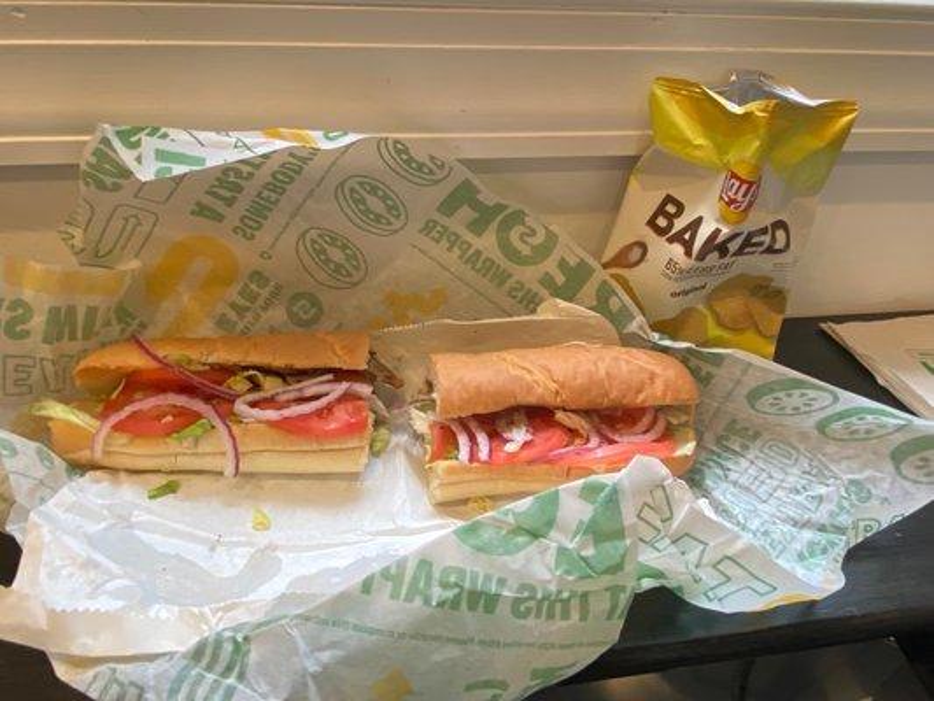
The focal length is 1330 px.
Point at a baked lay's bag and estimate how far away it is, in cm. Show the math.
Pixel: (722, 205)
Endpoints: (673, 335), (771, 79)
Apparent size = sqrt((771 - 673)^2 + (335 - 79)^2) = 274 px
True size ≈ 13.8 cm
Distance = focal length * true size / apparent size = 1330 * 13.8 / 274 = 67.0 cm
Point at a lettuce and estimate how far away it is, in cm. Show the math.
Pixel: (65, 414)
Endpoints: (32, 405), (99, 424)
Apparent size = sqrt((99 - 32)^2 + (424 - 405)^2) = 70 px
True size ≈ 3.2 cm
Distance = focal length * true size / apparent size = 1330 * 3.2 / 70 = 60.8 cm
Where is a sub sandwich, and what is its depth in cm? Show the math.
Pixel: (223, 405)
Endpoints: (34, 412), (377, 402)
Apparent size = sqrt((377 - 34)^2 + (412 - 402)^2) = 343 px
True size ≈ 16.7 cm
Distance = focal length * true size / apparent size = 1330 * 16.7 / 343 = 64.8 cm
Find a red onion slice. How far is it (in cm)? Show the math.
Pixel: (172, 402)
Endpoints: (104, 419), (232, 431)
Apparent size = sqrt((232 - 104)^2 + (431 - 419)^2) = 129 px
True size ≈ 6.2 cm
Distance = focal length * true size / apparent size = 1330 * 6.2 / 129 = 63.9 cm
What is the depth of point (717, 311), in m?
0.70
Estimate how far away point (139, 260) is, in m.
0.64
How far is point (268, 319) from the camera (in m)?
0.68
